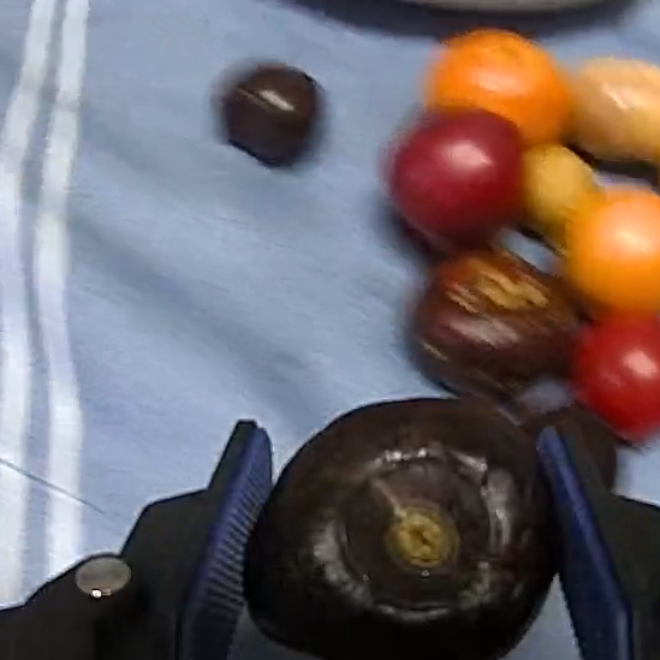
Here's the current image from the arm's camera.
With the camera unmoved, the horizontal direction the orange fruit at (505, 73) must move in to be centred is left.
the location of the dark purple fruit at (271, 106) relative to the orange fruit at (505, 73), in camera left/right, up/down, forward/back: 0.067 meters left, 0.012 meters down and 0.009 meters back
